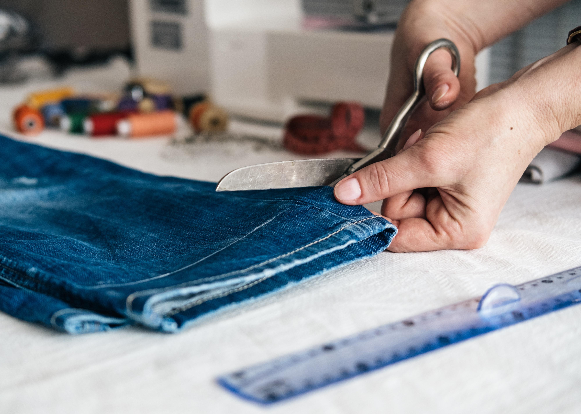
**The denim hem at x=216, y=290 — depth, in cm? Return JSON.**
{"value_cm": 51.0}

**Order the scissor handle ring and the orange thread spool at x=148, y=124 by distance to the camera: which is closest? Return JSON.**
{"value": "scissor handle ring"}

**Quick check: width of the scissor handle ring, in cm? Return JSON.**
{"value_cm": 4.0}

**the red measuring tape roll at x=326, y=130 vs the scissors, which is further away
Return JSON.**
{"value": "red measuring tape roll"}

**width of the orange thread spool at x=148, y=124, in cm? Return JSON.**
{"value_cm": 2.4}

